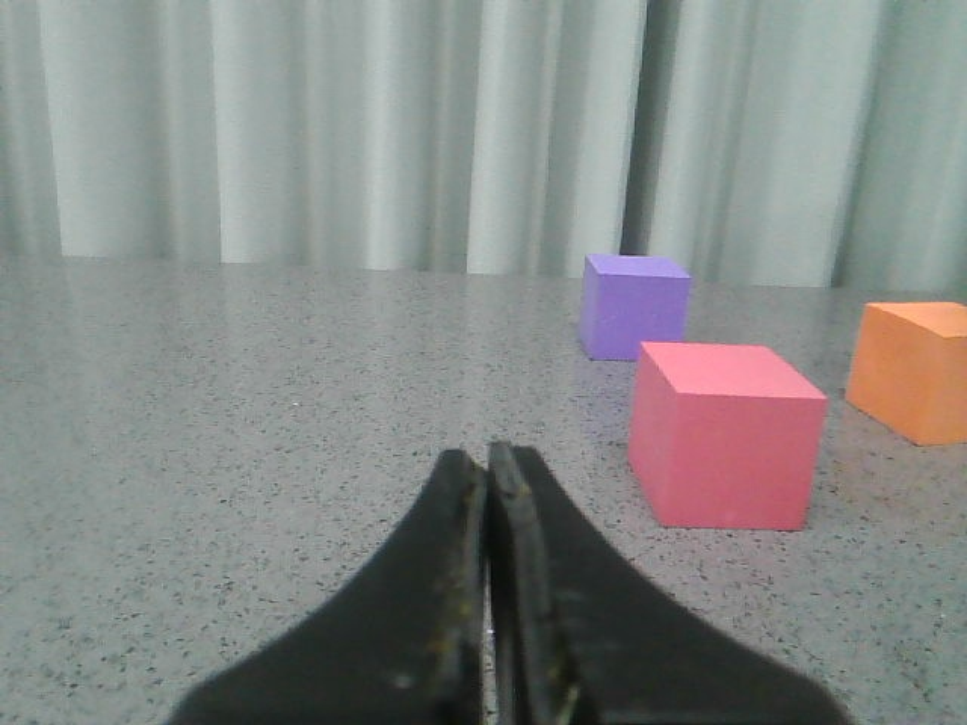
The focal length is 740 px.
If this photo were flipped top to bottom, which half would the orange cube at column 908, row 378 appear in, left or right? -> right
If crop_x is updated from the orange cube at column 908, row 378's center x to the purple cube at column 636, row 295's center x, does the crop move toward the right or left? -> left
